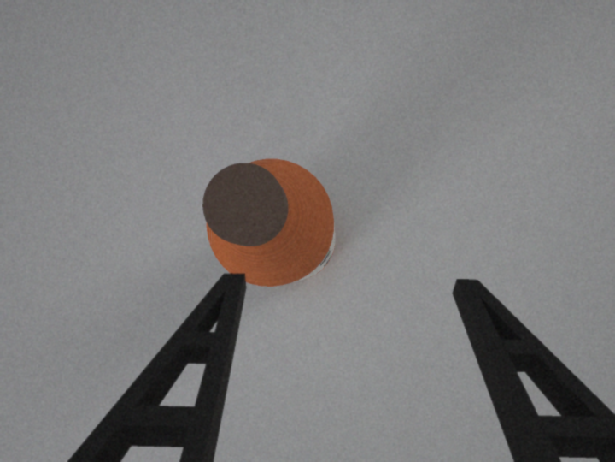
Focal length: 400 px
How far does the camera sit from the spot at 382,212, in centimeters?
Answer:
32.6 cm
Measure the straight-line distance from the spot at 348,263 to the bottle at 260,216. [centimeters]
Answer:
18.9 cm
depth from camera for the spot at 348,263
[centimeters]
Answer:
32.4 cm
Depth to the bottle at 260,216, please. [centimeters]
Answer:
14.5 cm
